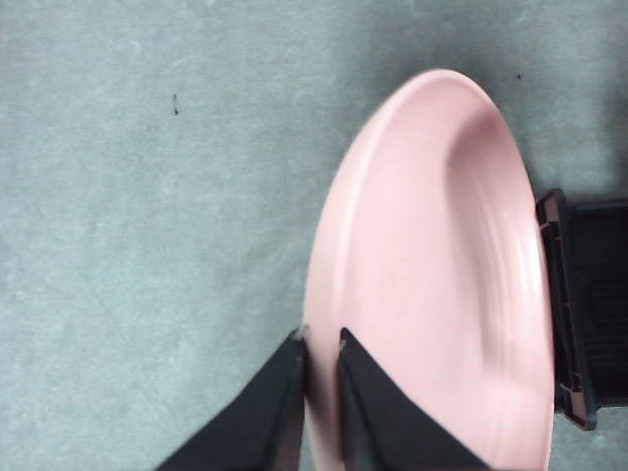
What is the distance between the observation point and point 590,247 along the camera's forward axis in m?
0.265

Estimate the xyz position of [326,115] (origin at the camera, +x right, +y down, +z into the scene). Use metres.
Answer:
(0.008, -0.083, 0.319)

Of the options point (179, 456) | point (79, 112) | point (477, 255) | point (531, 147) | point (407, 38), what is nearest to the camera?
point (179, 456)

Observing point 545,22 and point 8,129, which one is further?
point 8,129

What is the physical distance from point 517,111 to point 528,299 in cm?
13.3

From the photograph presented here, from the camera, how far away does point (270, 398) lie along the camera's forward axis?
8.8cm

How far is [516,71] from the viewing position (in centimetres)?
30.2

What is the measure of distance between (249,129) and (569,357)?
0.240 m

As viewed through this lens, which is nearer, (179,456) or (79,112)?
(179,456)

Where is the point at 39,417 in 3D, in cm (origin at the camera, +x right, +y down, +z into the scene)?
(-18.7, 12.4, 31.8)

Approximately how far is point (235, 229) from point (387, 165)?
0.586ft

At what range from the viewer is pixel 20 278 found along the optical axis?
1.108ft

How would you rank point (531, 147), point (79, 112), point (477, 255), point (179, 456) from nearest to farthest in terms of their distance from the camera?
point (179, 456)
point (477, 255)
point (531, 147)
point (79, 112)

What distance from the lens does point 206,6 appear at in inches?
13.72

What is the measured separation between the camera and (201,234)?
1.052ft

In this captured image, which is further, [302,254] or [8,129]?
[8,129]

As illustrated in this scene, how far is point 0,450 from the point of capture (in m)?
0.319

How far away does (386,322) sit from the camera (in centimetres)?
15.6

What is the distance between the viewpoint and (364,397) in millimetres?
87

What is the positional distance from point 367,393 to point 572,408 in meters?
0.180

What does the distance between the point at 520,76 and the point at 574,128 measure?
48mm

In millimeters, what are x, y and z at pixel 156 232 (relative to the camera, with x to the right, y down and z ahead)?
(-110, -2, 326)

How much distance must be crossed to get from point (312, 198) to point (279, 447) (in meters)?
0.238
